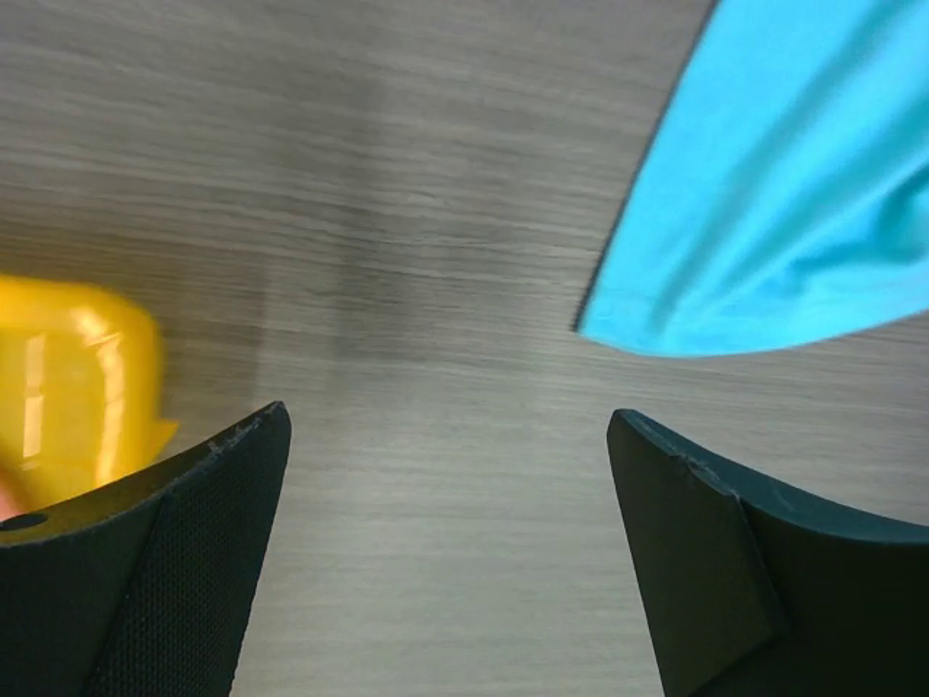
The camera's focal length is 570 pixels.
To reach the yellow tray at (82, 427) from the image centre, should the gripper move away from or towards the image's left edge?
towards
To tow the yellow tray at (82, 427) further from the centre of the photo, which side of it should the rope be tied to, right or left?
left
